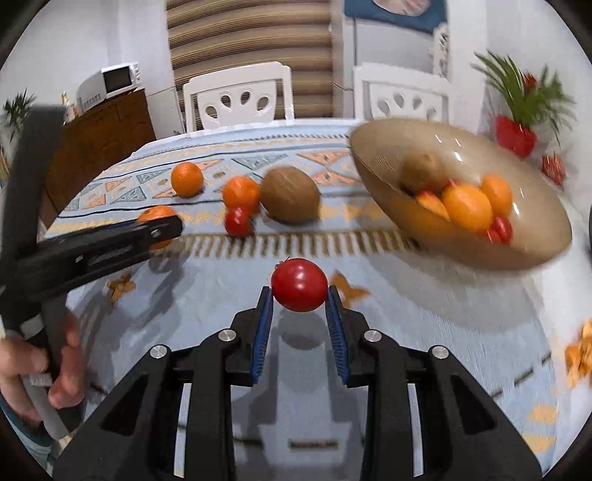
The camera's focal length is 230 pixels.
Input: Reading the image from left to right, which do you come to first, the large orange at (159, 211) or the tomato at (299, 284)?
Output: the large orange
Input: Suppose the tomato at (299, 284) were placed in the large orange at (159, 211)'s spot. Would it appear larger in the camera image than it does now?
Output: no
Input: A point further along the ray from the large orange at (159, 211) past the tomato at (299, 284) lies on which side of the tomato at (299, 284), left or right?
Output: right
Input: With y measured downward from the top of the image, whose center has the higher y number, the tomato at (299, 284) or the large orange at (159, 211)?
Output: the tomato
